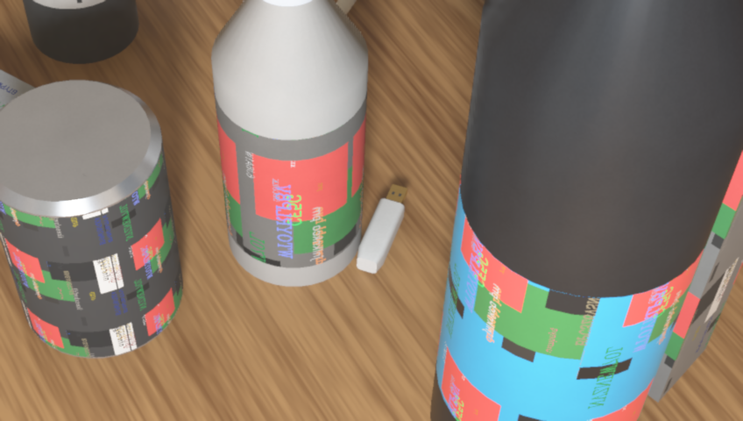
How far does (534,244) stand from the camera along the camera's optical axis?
0.40 m

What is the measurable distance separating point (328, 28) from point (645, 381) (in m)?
0.18

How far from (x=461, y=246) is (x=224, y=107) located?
0.14 metres

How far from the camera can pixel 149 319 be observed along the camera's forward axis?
0.56 meters

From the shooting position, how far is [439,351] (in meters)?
0.51

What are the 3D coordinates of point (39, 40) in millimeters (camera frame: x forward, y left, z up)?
(685, 181, 92)

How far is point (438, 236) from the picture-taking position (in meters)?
0.62

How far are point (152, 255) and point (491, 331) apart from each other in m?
0.16

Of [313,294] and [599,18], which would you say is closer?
[599,18]

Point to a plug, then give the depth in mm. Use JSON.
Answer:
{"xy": [382, 230], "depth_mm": 606}

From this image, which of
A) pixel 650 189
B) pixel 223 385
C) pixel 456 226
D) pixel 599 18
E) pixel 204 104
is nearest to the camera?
pixel 599 18

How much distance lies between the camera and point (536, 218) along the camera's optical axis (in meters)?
0.39

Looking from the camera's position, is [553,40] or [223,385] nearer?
[553,40]

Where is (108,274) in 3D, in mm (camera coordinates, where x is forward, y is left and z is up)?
(521, 109, -27)

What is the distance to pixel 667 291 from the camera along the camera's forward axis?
420mm

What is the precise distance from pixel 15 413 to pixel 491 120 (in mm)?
282

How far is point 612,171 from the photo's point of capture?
1.187ft

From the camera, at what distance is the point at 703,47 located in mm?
342
